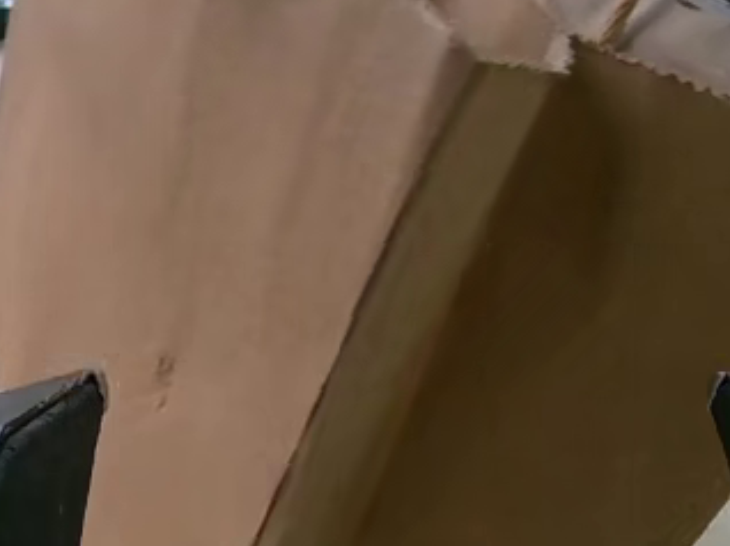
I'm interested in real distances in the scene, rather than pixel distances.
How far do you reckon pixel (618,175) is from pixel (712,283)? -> Looks like 20 mm.
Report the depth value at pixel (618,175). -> 104 mm.
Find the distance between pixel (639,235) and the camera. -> Approximately 107 mm.
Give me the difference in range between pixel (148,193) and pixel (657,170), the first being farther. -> 44 mm.
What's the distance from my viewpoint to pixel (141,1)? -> That's 155 mm.
